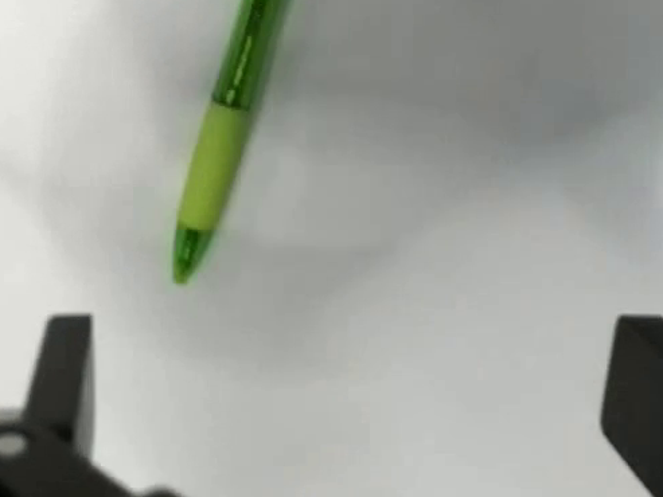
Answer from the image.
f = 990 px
Q1. What's the z-distance of the green pen located at (257, 19) from the camera?
a. 123.3 cm b. 70.3 cm c. 40.1 cm d. 22.8 cm
A1. d

Q2. In this picture, how far from the camera is pixel (240, 314)?
a. 103.3 cm b. 65.7 cm c. 41.8 cm d. 26.6 cm
A2. d

Q3. From the camera, how far is pixel (374, 168)?
a. 63.4 cm b. 25.7 cm c. 99.4 cm d. 40.4 cm
A3. b

Q4. How far does pixel (416, 163) lie from the point of view of this shot?
a. 44.6 cm b. 76.8 cm c. 15.1 cm d. 25.9 cm
A4. d

Q5. Depth reading at pixel (646, 458)?
a. 4.9 cm b. 15.9 cm c. 28.5 cm d. 8.8 cm
A5. b

